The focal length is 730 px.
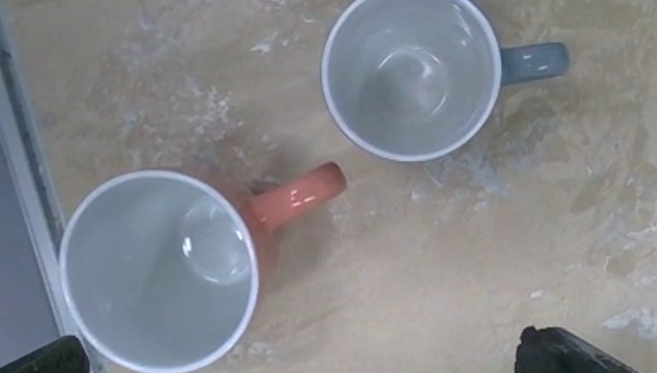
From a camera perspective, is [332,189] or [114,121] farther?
[114,121]

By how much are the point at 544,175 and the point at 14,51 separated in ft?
0.934

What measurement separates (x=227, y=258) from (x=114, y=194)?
105 mm

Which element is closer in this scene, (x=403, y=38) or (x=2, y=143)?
(x=403, y=38)

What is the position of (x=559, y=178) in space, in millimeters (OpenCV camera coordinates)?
(115, -4, 360)

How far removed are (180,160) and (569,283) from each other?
0.693 ft

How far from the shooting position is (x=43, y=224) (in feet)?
1.364

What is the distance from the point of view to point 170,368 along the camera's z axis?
0.286 m

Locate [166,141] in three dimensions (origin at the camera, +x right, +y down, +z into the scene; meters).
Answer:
(-0.085, -0.023, 0.387)

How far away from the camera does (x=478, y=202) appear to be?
367 millimetres

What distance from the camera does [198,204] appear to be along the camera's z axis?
0.383 meters

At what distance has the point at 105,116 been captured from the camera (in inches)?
15.35

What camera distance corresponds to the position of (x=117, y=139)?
0.390 metres

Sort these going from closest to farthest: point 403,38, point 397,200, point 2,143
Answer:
point 403,38 → point 397,200 → point 2,143

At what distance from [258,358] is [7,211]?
171 millimetres

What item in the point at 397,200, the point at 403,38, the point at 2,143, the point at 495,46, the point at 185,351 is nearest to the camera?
the point at 495,46

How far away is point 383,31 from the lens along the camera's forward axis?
0.993ft

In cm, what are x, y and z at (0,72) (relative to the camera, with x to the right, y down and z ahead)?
(-18.3, -6.4, 41.6)

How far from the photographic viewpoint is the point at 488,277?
0.369 metres

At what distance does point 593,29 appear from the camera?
35.3 cm

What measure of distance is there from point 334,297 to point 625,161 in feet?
0.531

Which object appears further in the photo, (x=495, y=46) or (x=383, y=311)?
(x=383, y=311)

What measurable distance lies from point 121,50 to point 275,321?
0.163 metres
